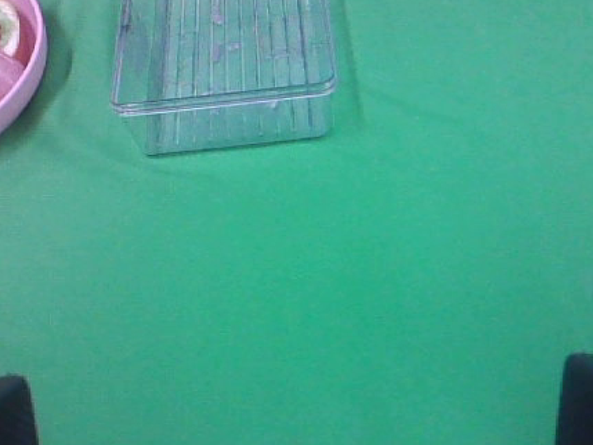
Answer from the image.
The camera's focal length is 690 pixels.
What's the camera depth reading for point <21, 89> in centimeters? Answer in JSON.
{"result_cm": 44.3}
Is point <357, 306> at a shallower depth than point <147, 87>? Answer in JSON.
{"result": true}
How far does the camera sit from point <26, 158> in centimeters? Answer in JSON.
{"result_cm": 44.0}
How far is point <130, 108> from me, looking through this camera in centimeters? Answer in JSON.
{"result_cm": 39.4}
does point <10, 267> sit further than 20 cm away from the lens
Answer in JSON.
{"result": true}
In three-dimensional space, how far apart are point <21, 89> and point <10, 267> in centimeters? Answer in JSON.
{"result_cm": 12.2}
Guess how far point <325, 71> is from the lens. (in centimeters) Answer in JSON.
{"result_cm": 46.3}
